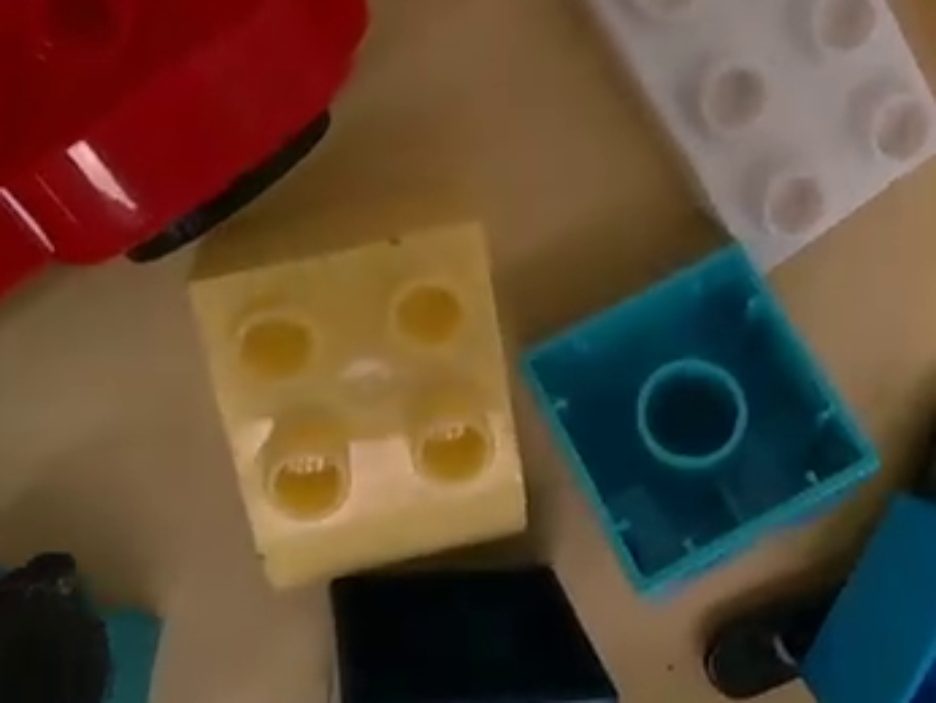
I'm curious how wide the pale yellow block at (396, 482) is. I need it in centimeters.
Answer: I'd estimate 3.2 centimeters.
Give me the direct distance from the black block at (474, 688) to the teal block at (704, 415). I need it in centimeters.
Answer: Around 4.3 centimeters, point to point.
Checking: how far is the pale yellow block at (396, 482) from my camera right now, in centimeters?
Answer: Roughly 12.4 centimeters.
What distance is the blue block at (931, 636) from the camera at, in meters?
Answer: That's 0.140 meters.
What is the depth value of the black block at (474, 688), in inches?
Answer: Looks like 5.0 inches.
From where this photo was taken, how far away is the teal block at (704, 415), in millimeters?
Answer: The depth is 134 millimeters.
